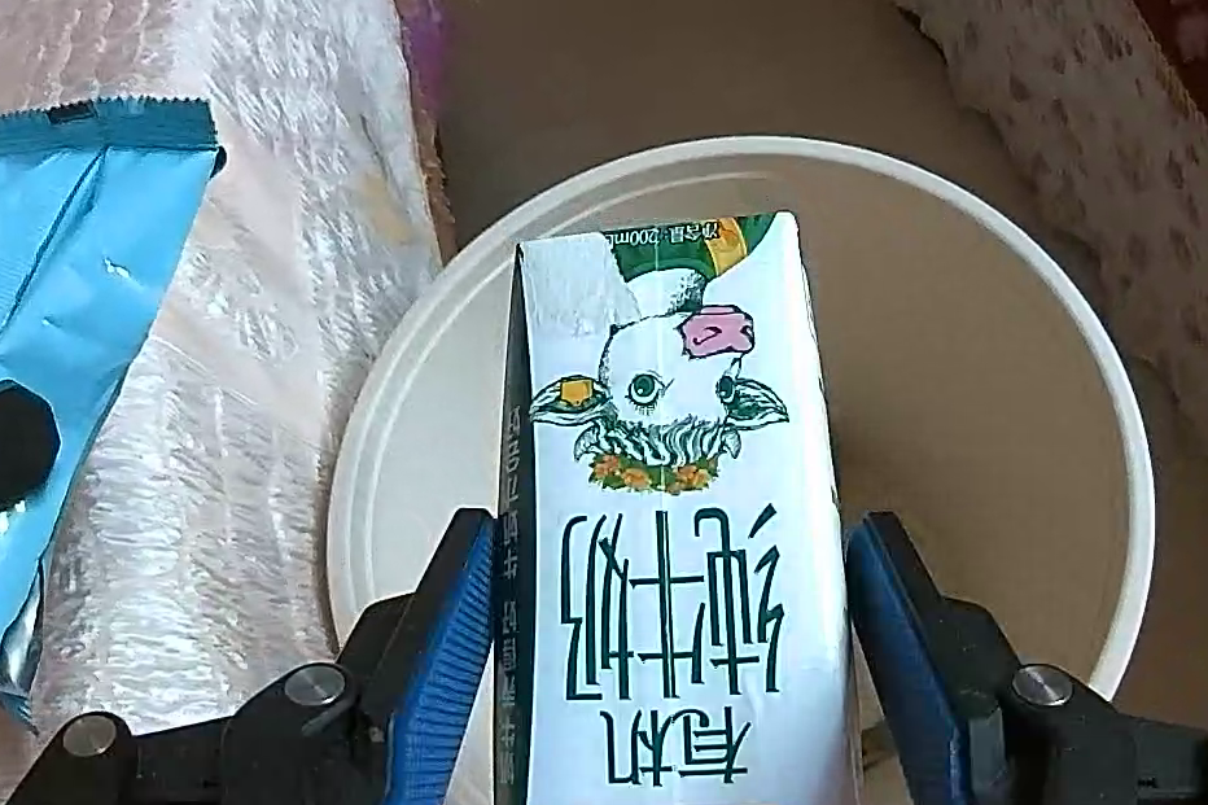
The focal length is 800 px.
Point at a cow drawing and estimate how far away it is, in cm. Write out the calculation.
Position in the image: (666, 386)
Edge pixels: (588, 462), (746, 312)
Size in pixels = √((746 - 588)² + (462 - 312)²) = 218 px
Physical size ≈ 3.1 cm
Depth = focal length × physical size / size in pixels = 800 × 3.1 / 218 = 11.4 cm
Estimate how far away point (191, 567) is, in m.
0.176
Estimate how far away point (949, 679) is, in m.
0.076
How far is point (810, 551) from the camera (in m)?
0.098
